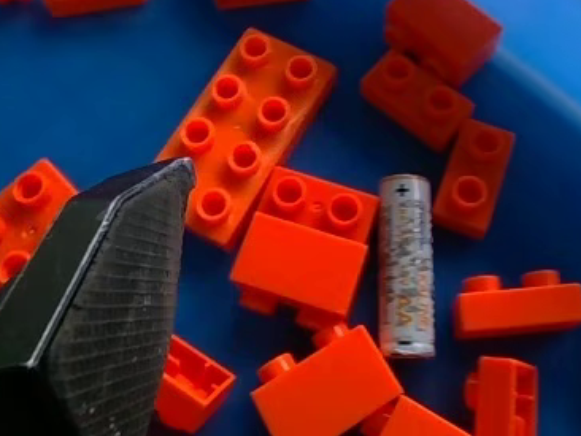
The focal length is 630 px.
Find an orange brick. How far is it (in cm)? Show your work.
Pixel: (253, 113)
Edges: (194, 106), (282, 160)
Apparent size = sqrt((282 - 194)**2 + (160 - 106)**2) = 103 px
True size ~ 3.0 cm
Depth = focal length * true size / apparent size = 630 * 3.0 / 103 = 18.3 cm
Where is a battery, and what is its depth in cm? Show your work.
Pixel: (405, 259)
Edges: (404, 175), (407, 355)
Apparent size = sqrt((407 - 404)**2 + (355 - 175)**2) = 180 px
True size ~ 4.3 cm
Depth = focal length * true size / apparent size = 630 * 4.3 / 180 = 15.1 cm
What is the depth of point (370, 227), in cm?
15.9
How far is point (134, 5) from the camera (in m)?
0.200
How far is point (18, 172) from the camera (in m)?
0.176
